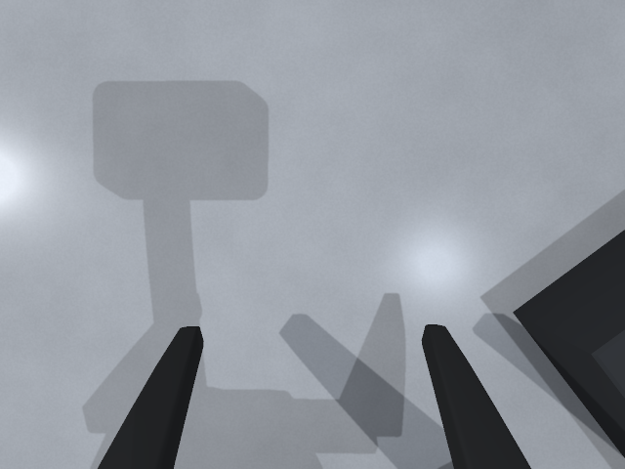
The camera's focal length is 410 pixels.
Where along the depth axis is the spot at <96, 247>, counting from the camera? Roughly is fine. Around 142 mm
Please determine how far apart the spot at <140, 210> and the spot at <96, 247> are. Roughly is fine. Around 20 mm
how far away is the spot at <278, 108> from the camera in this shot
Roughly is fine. Around 138 mm
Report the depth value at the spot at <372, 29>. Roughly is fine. Around 135 mm
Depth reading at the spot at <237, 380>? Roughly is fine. Around 143 mm
